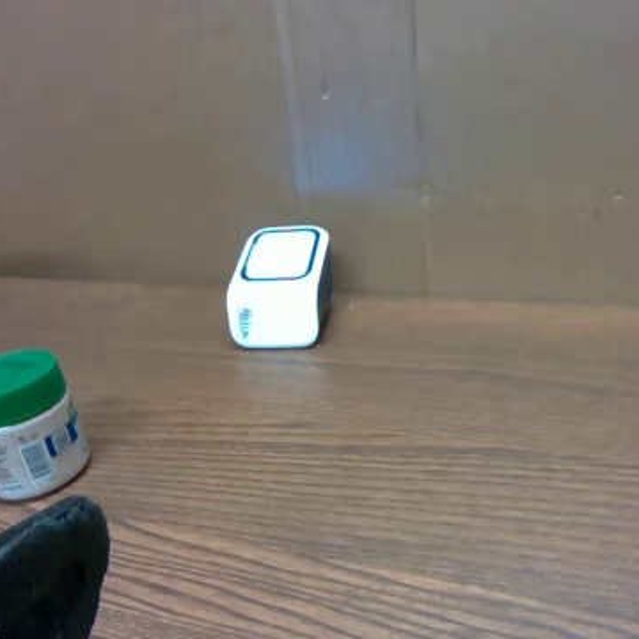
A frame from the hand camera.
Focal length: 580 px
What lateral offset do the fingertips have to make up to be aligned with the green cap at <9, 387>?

It comes to 24.4 cm to the left.

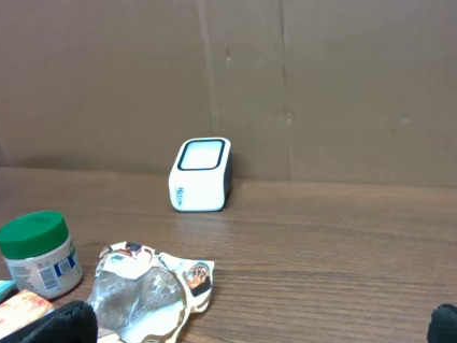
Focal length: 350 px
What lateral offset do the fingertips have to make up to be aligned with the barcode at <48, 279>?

It comes to 23.8 cm to the left.

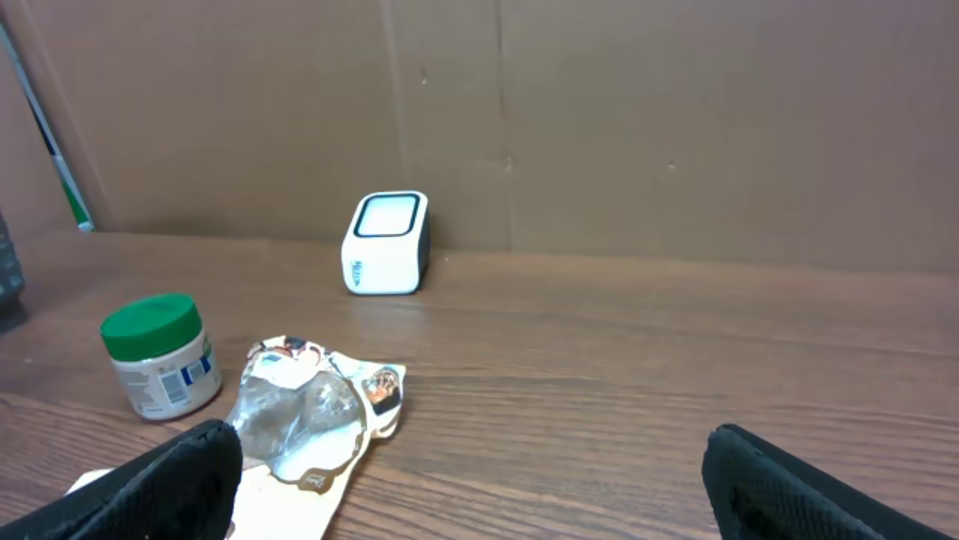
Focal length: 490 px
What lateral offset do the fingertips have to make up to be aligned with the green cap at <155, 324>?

It comes to 24.8 cm to the left.

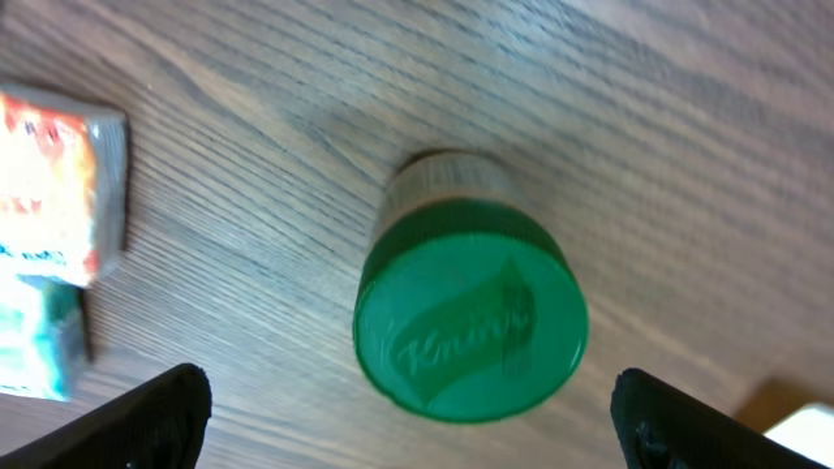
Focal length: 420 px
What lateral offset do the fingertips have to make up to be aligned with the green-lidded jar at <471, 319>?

It comes to 1.5 cm to the right.

